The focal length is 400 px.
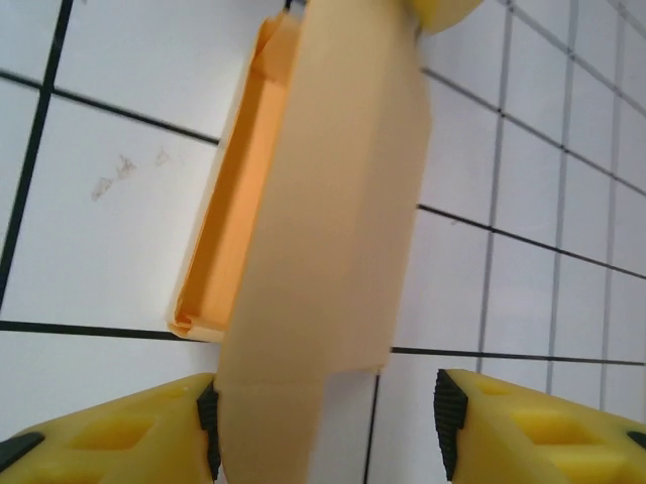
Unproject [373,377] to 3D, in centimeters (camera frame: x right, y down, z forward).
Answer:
(3.3, 8.4, 25.5)

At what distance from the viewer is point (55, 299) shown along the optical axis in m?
0.166

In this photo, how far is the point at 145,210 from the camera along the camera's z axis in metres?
0.187

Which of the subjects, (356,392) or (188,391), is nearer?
(188,391)

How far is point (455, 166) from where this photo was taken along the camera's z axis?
301 mm

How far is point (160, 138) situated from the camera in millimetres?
191

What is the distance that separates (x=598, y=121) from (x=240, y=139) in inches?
15.87

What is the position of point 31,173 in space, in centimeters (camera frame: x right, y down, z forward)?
(-12.1, -3.0, 16.4)

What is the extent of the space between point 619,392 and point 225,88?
0.492 metres

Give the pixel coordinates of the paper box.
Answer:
[333, 182]

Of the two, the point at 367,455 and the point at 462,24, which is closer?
the point at 367,455

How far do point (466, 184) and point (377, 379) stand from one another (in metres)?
0.162

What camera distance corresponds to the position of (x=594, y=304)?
0.404m

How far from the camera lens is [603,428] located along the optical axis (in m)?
0.063

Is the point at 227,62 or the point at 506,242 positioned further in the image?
the point at 506,242

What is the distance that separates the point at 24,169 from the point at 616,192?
52.5 centimetres

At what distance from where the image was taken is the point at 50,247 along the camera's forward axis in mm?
166

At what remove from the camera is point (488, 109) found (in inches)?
12.75
